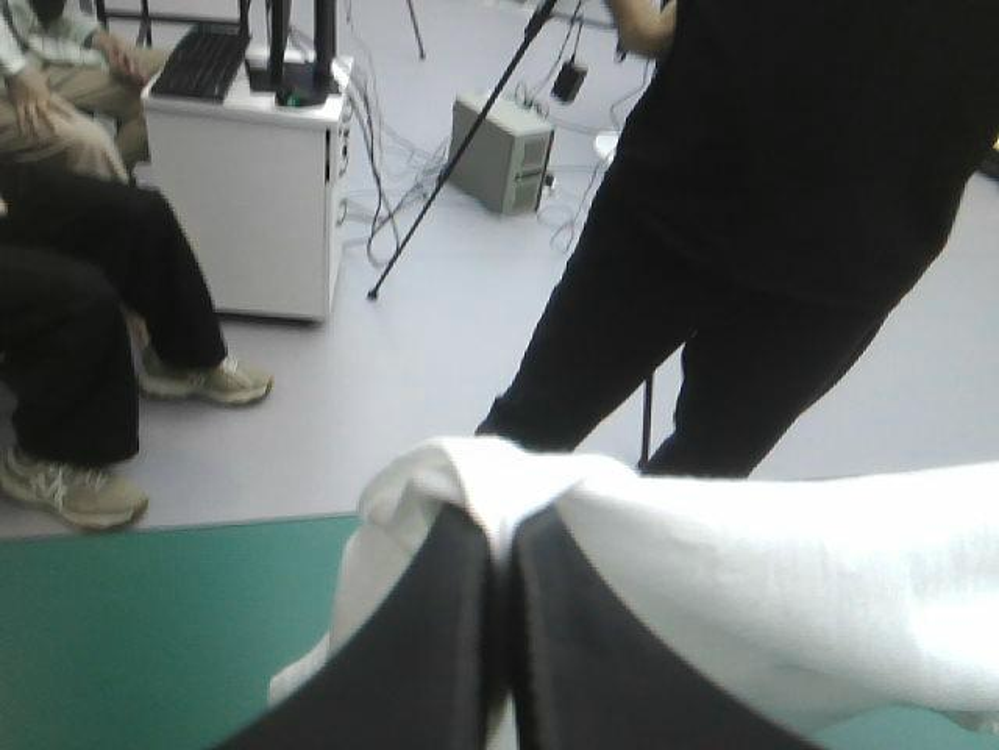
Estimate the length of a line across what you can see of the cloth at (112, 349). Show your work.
Real size ≈ 50.4 cm
Opposite edges: (112, 183), (112, 461)
Size in the image = 461 - 183 = 278 px
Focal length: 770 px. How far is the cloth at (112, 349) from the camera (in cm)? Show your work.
Distance from the camera = focal length × real size / size in the image = 770 × 50.4 / 278 = 139.6 cm
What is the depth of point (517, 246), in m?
2.56
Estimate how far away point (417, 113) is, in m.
3.17
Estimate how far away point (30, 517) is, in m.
1.46
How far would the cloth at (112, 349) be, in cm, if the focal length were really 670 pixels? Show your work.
Distance from the camera = focal length × real size / size in the image = 670 × 50.4 / 278 = 121.5 cm
